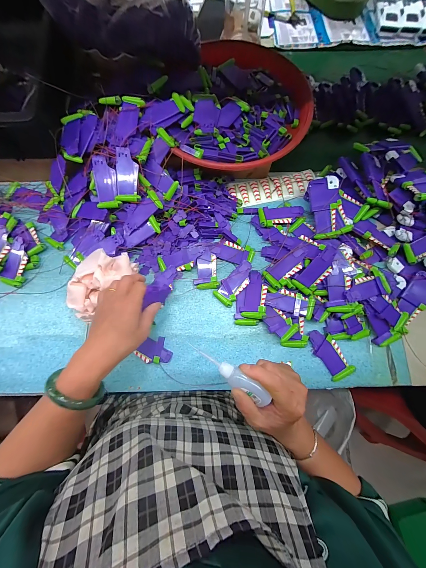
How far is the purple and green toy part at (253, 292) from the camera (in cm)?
40.2
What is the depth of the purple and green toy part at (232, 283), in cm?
41.5
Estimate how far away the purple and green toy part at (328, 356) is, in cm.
38.7
